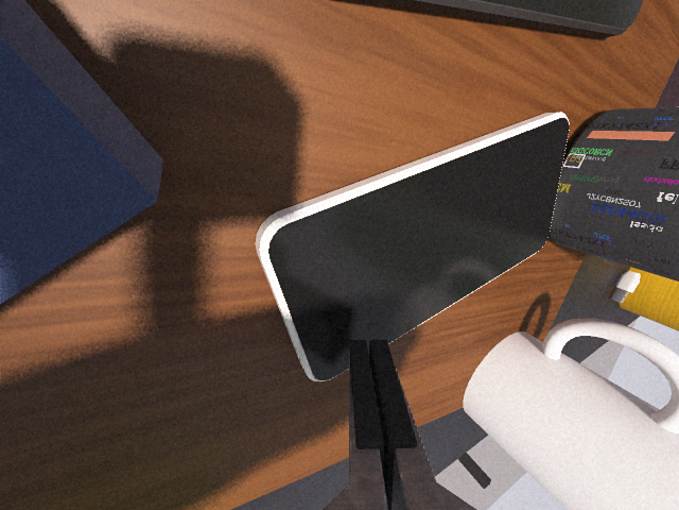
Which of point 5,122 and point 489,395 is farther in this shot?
point 489,395

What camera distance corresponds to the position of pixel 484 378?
0.606 ft

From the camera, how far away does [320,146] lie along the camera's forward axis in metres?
0.085

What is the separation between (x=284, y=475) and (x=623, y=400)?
0.578 feet

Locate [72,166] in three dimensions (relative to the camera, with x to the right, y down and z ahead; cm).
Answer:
(-2.5, -0.8, 2.7)

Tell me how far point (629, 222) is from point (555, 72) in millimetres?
71

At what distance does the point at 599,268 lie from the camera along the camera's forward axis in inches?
9.24

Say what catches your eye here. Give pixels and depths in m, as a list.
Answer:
- mug (580, 419): 0.148 m
- phone (410, 240): 0.105 m
- plug (625, 285): 0.261 m

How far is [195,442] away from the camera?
0.102 metres

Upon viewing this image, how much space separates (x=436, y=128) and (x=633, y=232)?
101 millimetres

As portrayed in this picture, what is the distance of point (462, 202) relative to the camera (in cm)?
11.1

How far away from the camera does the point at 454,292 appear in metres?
0.131

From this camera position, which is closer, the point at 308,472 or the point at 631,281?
the point at 308,472

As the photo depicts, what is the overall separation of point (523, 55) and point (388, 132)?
67mm

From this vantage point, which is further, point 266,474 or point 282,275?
point 266,474

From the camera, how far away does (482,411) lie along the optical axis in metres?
0.185

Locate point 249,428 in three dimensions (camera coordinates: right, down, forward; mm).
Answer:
(-35, 68, 112)

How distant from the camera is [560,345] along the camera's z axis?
173mm
